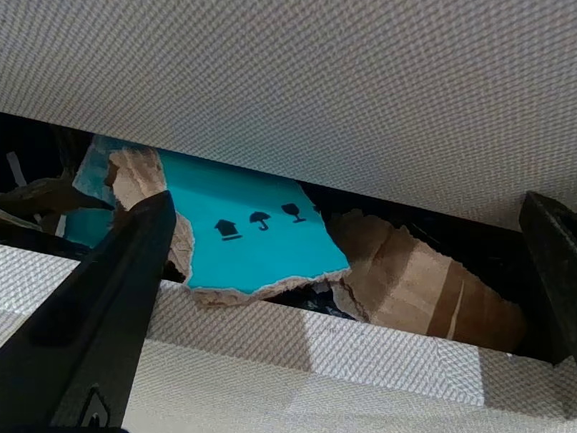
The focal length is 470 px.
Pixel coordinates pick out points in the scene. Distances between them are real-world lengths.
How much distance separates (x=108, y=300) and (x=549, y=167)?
11.9cm

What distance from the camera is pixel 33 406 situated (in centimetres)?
6.9

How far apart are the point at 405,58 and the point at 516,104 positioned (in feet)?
0.10

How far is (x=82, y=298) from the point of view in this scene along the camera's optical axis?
0.09 m

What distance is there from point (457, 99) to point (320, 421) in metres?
0.10

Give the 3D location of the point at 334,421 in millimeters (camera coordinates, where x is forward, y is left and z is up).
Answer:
(147, -15, -65)

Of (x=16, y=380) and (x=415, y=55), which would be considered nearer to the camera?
(x=16, y=380)

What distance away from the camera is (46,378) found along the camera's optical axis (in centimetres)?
7.3

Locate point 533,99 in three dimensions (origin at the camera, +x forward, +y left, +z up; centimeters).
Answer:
(11.2, -6.0, 2.9)

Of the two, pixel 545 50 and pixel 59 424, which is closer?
pixel 59 424

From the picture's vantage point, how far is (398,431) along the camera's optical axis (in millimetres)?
149

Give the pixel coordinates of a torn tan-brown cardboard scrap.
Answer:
[417,288]

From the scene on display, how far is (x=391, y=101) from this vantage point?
12.0 centimetres

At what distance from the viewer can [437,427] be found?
142mm

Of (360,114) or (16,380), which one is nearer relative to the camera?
(16,380)

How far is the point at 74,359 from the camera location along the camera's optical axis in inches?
3.03

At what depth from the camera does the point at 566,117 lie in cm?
11.5

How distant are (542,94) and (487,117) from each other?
13mm
